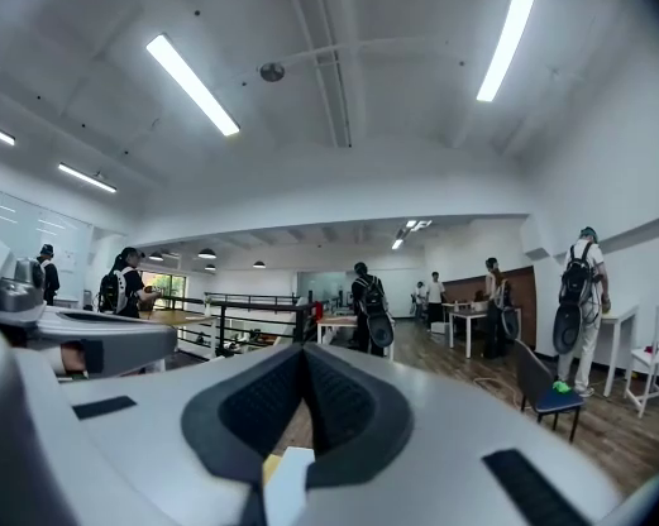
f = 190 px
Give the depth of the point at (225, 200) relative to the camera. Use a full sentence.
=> The point at (225, 200) has a depth from the camera of 3.00m.
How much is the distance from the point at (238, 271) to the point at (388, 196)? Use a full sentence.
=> The segment joining the point at (238, 271) and the point at (388, 196) has a length of 5.22m.
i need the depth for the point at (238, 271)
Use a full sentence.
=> From the lens, the point at (238, 271) is about 5.86m away.
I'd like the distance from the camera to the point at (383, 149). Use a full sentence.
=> The point at (383, 149) has a depth from the camera of 2.69m.
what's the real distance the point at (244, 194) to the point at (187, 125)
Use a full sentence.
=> Measured point to point, the point at (244, 194) and the point at (187, 125) are 1.53m apart.
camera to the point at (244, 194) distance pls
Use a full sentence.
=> The picture puts the point at (244, 194) at a depth of 2.95m.
